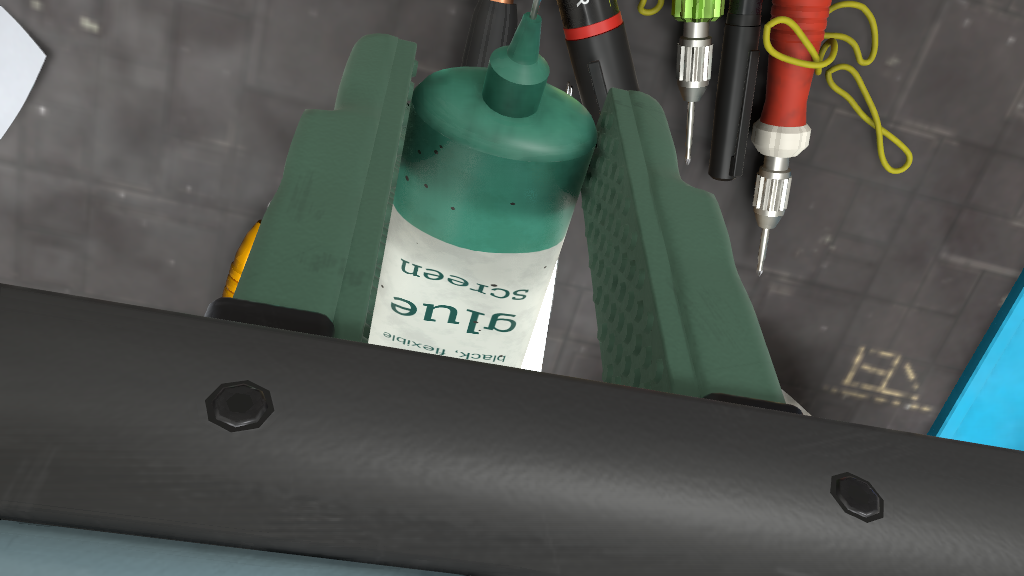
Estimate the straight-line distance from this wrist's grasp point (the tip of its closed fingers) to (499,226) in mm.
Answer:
21

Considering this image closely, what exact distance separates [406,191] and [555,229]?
29mm

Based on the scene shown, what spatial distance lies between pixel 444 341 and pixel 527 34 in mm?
83

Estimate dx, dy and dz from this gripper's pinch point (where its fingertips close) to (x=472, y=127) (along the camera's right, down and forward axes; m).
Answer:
(-0.005, 0.006, -0.016)

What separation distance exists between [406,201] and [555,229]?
0.028 meters

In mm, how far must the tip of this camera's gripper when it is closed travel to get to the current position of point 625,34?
81

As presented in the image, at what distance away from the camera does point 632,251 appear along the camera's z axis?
11.5 centimetres

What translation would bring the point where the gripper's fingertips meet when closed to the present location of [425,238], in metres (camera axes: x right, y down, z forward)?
(-0.015, 0.023, 0.005)

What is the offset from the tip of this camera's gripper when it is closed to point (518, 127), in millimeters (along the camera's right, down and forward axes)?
(3, 6, -15)

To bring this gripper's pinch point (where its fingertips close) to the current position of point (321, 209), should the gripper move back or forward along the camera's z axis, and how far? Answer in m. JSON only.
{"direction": "back", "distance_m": 0.051}

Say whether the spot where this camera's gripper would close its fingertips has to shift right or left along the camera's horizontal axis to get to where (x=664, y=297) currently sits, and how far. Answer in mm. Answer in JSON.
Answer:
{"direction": "right", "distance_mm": 21}

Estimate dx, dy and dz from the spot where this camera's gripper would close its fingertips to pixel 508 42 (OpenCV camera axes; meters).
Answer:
(0.001, -0.032, 0.063)

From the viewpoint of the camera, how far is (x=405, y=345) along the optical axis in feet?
0.631

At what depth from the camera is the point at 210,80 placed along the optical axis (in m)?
0.221

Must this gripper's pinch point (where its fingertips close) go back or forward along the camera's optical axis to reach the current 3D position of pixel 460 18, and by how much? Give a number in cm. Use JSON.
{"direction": "forward", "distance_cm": 7.1}

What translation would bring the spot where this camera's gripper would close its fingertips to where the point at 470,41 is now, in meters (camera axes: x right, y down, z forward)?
(-0.009, -0.033, 0.065)

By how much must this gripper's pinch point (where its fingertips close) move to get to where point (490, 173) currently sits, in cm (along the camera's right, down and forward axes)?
(-0.2, 1.3, -1.2)

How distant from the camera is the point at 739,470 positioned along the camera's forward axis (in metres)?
0.067

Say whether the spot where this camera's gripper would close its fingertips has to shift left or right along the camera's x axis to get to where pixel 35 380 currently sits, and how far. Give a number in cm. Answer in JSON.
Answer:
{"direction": "left", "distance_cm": 3.2}

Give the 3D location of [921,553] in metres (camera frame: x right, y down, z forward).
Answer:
(0.033, 0.021, 0.065)
